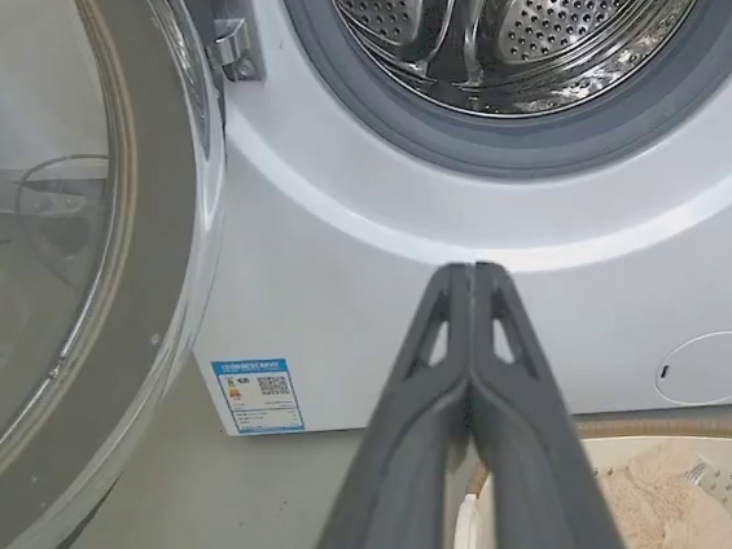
Query: Please compute the straight-line distance between pixel x=609, y=240 and the white washing machine at x=439, y=222.
a) 3 cm b) 7 cm c) 31 cm d) 14 cm
Result: d) 14 cm
Query: Now find how far pixel x=258, y=448 is from pixel x=283, y=251.
a) 28 cm b) 14 cm
Result: a) 28 cm
Query: What depth does the camera see pixel x=258, y=448 at?
a) 147 cm b) 72 cm c) 35 cm d) 17 cm
Result: b) 72 cm
